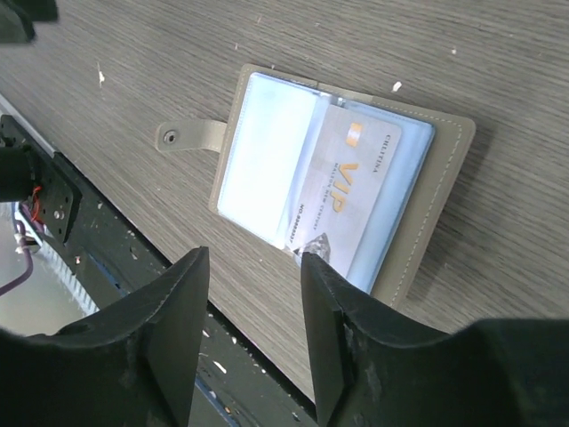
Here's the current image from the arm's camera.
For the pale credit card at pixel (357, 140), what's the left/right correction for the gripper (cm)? 5 centimeters to the right.
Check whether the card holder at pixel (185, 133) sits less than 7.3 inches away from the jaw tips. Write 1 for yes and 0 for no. 1
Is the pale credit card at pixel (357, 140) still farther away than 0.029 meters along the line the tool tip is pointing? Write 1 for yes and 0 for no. 1
